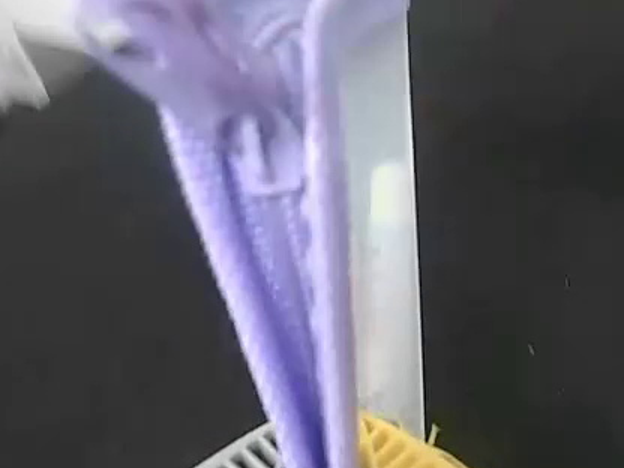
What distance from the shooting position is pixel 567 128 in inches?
15.31

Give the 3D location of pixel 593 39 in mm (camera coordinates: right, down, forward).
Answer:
(180, -124, 431)

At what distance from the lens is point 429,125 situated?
41.9cm

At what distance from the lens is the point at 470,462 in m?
0.281

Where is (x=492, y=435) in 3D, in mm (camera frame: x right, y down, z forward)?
(77, 86, 285)

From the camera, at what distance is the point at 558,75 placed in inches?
16.46

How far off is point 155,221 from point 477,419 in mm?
231

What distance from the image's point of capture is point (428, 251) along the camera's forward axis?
1.174ft

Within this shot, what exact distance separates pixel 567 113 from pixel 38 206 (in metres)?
0.339

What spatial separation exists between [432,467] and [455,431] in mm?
154

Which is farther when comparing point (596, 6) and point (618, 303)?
point (596, 6)

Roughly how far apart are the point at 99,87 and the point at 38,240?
145 millimetres

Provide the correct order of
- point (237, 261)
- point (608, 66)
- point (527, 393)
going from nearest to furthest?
point (237, 261) → point (527, 393) → point (608, 66)

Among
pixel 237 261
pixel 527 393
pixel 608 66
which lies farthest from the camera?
pixel 608 66

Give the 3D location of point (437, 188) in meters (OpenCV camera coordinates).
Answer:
(0.071, -0.026, 0.385)

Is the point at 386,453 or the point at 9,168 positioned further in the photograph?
the point at 9,168

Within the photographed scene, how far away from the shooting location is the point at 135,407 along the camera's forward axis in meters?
0.343

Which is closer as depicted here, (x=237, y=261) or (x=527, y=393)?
(x=237, y=261)

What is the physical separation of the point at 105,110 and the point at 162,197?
0.369 ft

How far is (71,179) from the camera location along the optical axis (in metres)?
0.468

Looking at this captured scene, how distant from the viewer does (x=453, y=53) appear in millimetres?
457

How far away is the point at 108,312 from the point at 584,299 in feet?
0.828

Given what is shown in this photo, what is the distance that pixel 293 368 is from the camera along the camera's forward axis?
14.2 cm
